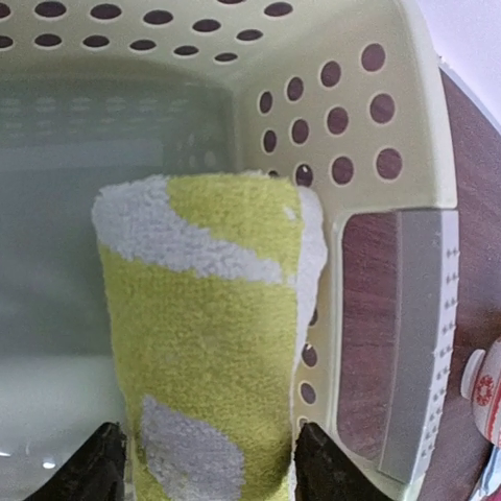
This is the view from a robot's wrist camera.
Query: To move the basket at (6, 109) farther from the frame's centre, would a left or right pan of the camera help?
Result: right
Query: Which vertical rule-of-thirds line is the basket at (6, 109) farther from: right or left?
Result: right
